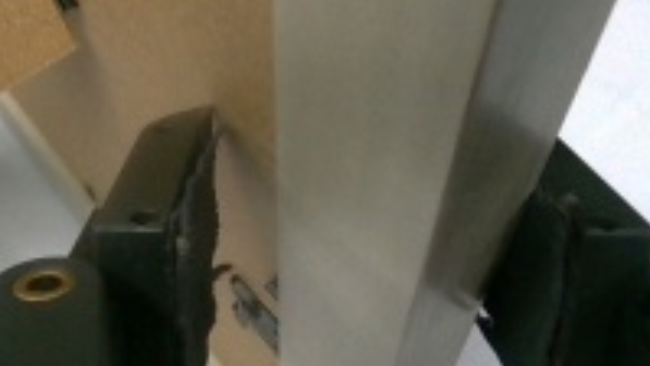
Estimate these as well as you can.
Q1. Between the surface at [579, 364] and the surface at [4, 220], which is at greater depth?
a: the surface at [579, 364]
b: the surface at [4, 220]
A1. b: the surface at [4, 220]

Q2. In terms of distance from the camera, does the surface at [200, 122] exceed the surface at [138, 334]?
a: Yes
b: No
A2. a: Yes

Q3. How much distance separates the camera from the surface at [507, 321]?
a: 36 mm
b: 89 mm
c: 56 mm
A3. b: 89 mm

